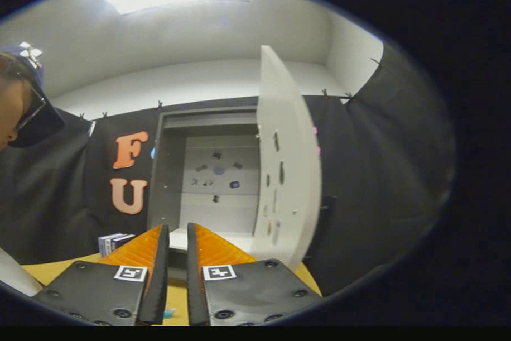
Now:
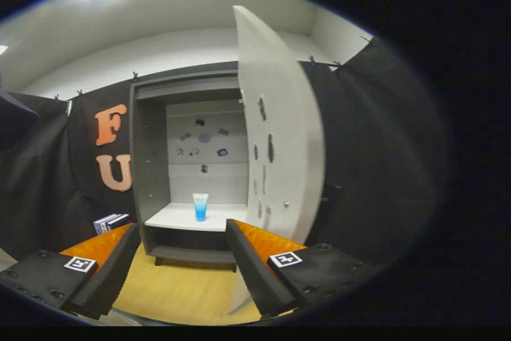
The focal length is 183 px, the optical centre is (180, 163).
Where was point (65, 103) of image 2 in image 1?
[89, 123]
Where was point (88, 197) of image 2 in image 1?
[94, 215]
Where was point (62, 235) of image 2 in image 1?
[63, 246]
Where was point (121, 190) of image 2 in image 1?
[130, 213]
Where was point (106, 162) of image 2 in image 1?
[120, 185]
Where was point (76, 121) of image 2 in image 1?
[96, 143]
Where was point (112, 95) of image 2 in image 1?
[136, 121]
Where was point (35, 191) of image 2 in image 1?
[44, 200]
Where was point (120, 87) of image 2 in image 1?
[145, 114]
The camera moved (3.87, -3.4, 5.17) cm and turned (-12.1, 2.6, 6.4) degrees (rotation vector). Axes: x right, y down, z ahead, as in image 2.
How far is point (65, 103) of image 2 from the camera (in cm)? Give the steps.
In image 1: (89, 123)
Lens distortion: too large to triangulate
Estimated depth: about 136.0 cm
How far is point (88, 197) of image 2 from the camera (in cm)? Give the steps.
In image 1: (94, 215)
Lens distortion: too large to triangulate
Estimated depth: about 133.2 cm
